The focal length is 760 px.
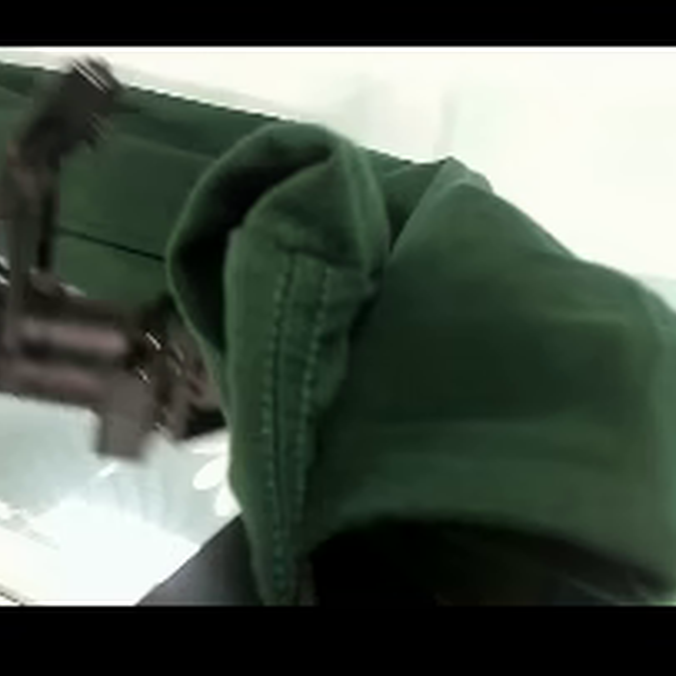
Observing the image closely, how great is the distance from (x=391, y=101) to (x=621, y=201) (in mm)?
124

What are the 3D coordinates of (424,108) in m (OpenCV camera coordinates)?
(0.044, -0.117, 0.398)

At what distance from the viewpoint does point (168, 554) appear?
522 millimetres

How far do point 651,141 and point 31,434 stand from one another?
0.45 m

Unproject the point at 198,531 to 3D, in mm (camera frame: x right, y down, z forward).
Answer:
(-95, 131, 507)

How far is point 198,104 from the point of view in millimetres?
455

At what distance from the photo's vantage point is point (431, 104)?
15.62 inches

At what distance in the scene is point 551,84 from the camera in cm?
37.3

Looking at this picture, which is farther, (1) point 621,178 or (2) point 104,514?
(2) point 104,514

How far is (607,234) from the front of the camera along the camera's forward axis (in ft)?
1.22

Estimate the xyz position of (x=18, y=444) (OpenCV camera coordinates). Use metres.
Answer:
(-0.243, 0.081, 0.563)

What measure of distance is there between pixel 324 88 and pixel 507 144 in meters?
0.10

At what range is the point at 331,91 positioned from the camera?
16.44 inches

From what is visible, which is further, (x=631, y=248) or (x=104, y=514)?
(x=104, y=514)

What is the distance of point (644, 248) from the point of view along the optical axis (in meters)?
0.37

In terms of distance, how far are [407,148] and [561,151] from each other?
0.249 feet

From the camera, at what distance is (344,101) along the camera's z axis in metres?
0.41

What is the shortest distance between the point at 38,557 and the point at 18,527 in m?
0.03

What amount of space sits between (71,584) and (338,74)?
415 mm

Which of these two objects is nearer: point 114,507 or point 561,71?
point 561,71

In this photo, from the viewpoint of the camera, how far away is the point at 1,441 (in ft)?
1.87
